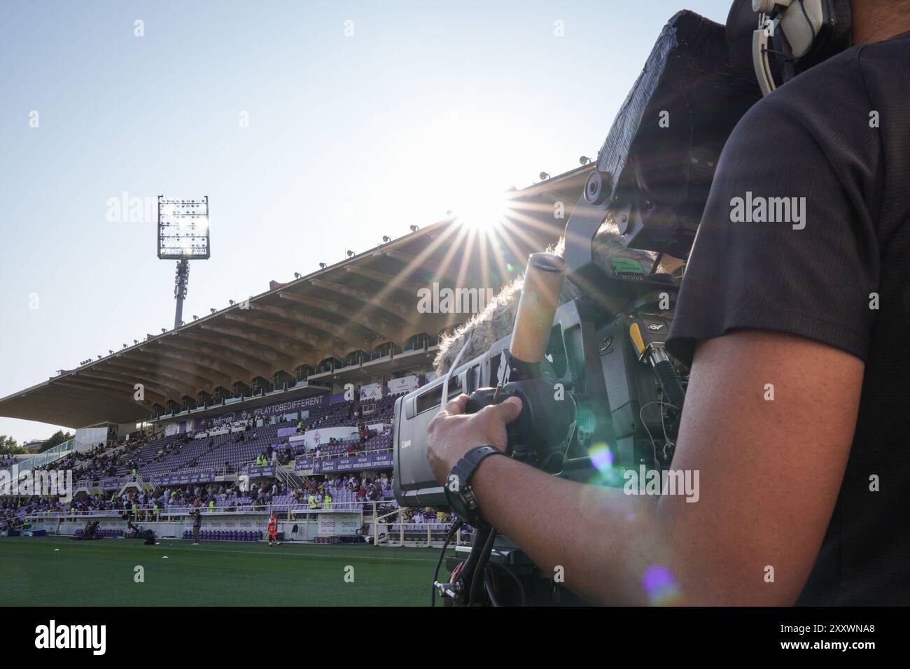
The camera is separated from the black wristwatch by 70.5 centimetres.
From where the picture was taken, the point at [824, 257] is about 53.0 centimetres away.
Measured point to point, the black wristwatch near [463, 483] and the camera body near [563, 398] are 24.1 centimetres apart.
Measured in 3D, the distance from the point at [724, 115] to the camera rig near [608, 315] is 25.9 centimetres.
